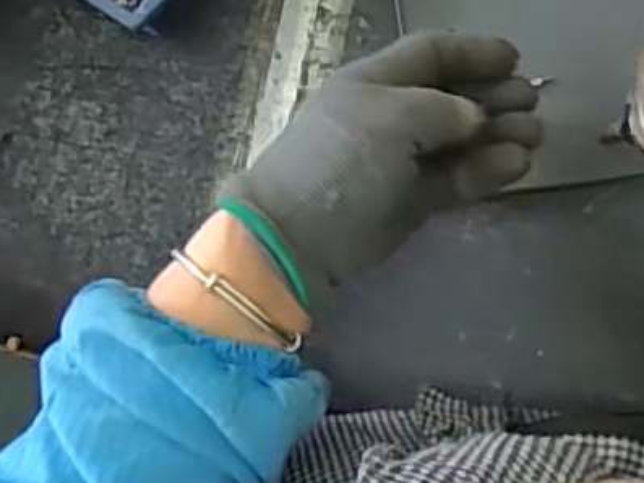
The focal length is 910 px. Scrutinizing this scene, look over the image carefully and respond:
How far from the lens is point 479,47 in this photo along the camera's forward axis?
1.346 feet

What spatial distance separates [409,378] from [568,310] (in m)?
0.09

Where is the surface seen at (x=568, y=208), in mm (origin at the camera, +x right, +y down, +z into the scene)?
(127, -18, 470)

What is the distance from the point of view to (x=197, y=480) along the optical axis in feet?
1.14

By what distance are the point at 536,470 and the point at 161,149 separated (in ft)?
0.92

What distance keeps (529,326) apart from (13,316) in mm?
274

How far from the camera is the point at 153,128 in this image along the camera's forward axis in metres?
0.49

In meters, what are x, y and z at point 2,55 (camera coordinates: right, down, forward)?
(-0.176, -0.103, 0.496)

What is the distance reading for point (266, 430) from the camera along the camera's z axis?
1.143 feet

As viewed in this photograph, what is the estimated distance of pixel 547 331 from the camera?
0.47m

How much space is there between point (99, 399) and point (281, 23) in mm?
235

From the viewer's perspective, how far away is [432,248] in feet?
1.56

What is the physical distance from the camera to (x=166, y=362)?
1.077 feet

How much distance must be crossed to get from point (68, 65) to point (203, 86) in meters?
0.08

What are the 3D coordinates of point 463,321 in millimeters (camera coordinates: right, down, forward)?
(73, 40, 475)

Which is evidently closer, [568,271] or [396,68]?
[396,68]

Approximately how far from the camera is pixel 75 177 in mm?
493

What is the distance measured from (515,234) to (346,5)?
151 millimetres

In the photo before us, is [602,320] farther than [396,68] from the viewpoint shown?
Yes

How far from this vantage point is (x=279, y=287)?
36.0 centimetres
